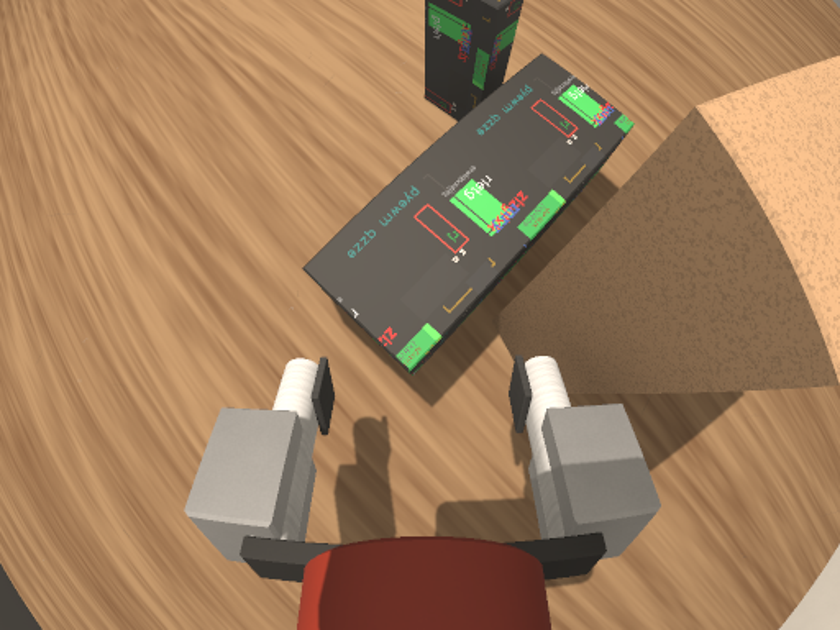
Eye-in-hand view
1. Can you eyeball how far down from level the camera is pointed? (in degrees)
80
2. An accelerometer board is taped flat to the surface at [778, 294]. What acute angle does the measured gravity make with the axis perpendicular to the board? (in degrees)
90
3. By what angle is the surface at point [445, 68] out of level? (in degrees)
90
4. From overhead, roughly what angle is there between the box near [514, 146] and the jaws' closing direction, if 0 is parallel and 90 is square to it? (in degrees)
46
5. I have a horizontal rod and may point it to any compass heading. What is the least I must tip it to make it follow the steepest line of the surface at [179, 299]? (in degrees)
0
